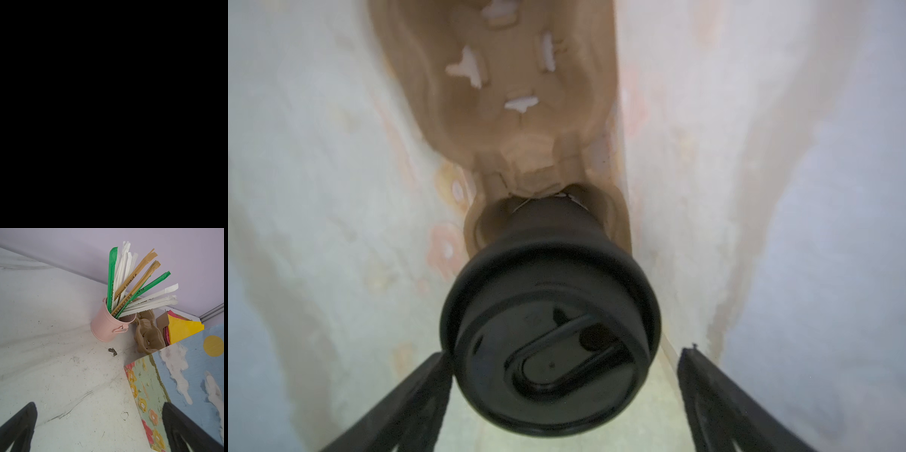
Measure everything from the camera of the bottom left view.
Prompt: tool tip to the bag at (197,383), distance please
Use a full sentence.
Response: The bag at (197,383) lies roughly 20.6 centimeters from the fingertips.

